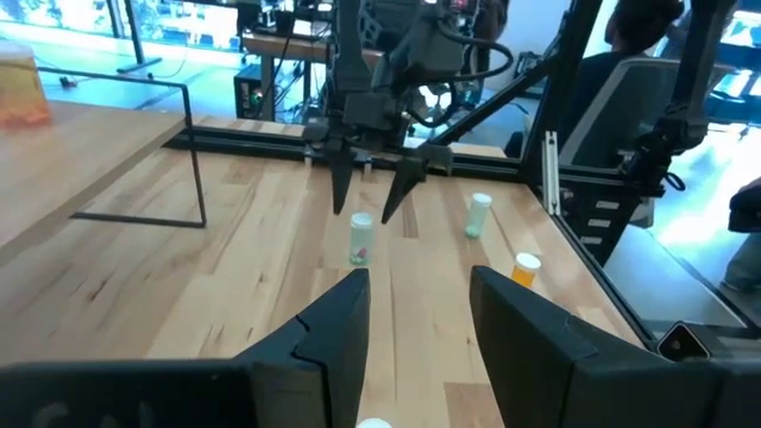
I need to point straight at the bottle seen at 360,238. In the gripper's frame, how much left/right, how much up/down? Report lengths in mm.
39 millimeters left, 120 millimeters down.
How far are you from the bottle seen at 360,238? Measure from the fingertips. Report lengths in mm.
342 millimeters.
